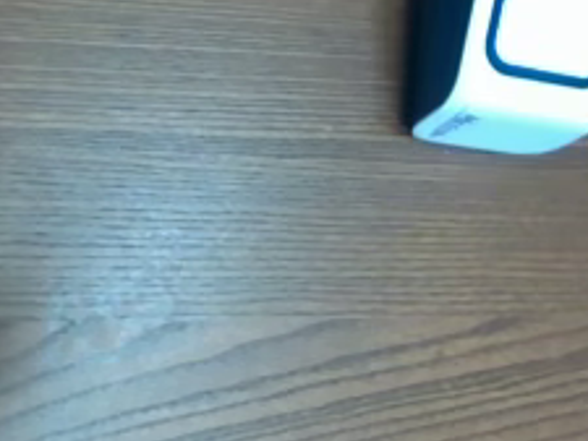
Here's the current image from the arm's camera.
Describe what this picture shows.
A white object with dark blue parts is partly visible at the top right of a brownish-grey wood-grain surface.
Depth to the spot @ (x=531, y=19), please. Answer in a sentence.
It's roughly 41.2 cm from the lens.
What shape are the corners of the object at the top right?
The corners of the object are rounded.
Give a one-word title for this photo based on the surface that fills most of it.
Woodgrain
